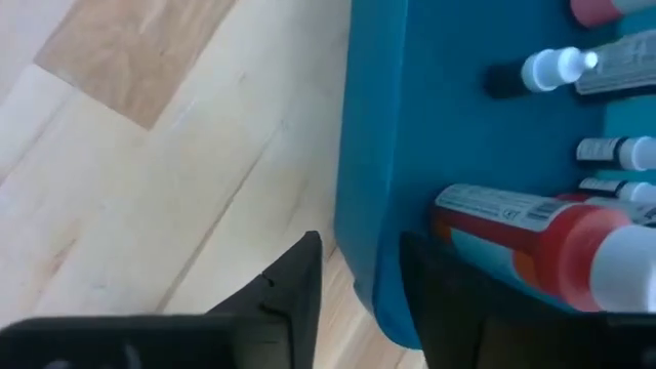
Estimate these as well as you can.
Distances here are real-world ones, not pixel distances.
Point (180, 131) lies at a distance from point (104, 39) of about 0.044 m.
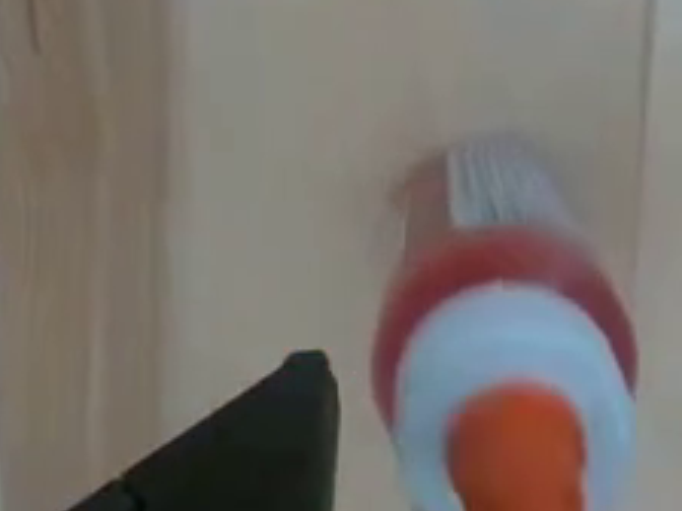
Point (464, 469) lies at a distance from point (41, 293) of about 0.136 m.
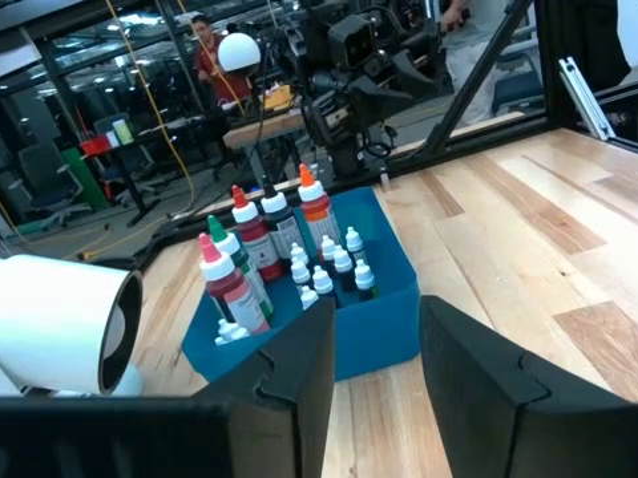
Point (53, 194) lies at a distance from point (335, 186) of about 3.843 m.
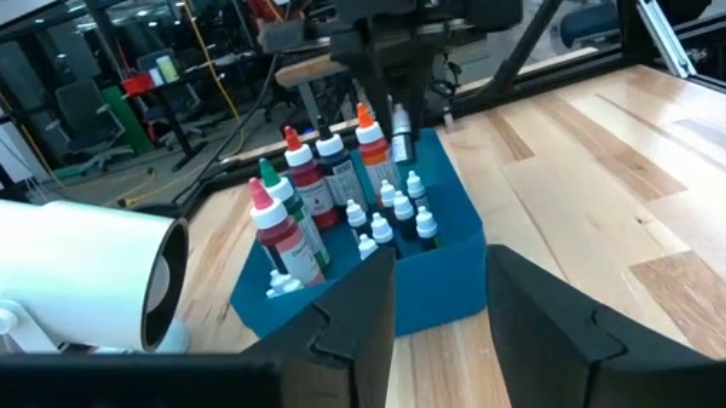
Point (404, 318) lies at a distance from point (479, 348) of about 0.057 m.
